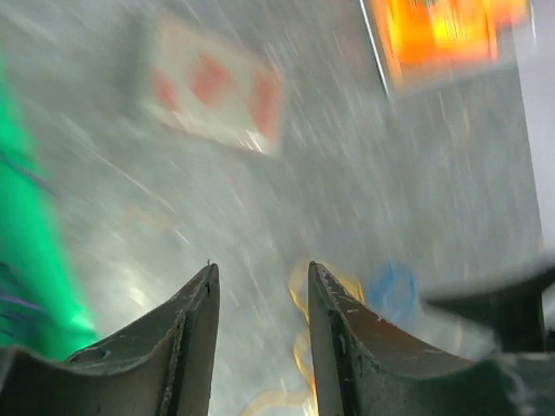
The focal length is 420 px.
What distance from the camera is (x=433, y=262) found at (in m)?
0.511

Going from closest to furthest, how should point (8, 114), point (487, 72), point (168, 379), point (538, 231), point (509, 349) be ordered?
point (168, 379), point (8, 114), point (509, 349), point (487, 72), point (538, 231)

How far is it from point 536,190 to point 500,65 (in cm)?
21.4

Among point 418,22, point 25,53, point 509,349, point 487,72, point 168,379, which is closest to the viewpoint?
point 168,379

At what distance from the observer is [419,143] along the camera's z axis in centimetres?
50.1

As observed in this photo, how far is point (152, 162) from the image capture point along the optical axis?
301mm

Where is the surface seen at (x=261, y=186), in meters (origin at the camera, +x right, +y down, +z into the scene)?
(-0.014, -0.018, 0.359)

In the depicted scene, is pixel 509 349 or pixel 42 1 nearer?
pixel 42 1

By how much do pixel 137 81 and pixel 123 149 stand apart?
0.050 m

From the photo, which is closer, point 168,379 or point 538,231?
point 168,379

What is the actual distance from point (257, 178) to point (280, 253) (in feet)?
0.227

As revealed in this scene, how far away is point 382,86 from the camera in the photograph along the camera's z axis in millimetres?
461

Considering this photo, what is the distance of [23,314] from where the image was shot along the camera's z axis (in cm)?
23.5

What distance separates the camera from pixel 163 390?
0.067 m

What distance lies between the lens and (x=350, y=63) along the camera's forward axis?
432mm

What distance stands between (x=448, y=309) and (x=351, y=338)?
32.9 cm

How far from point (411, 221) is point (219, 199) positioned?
251 mm

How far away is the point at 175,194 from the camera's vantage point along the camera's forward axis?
0.311 metres

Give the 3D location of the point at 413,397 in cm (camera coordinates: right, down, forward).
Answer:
(1.5, 2.1, 4.7)

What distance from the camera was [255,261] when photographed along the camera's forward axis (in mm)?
353

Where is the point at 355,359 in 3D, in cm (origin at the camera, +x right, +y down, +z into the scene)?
(1.3, 2.6, 7.2)

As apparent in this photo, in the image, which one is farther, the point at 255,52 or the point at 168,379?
the point at 255,52

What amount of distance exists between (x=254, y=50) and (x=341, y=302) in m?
0.301
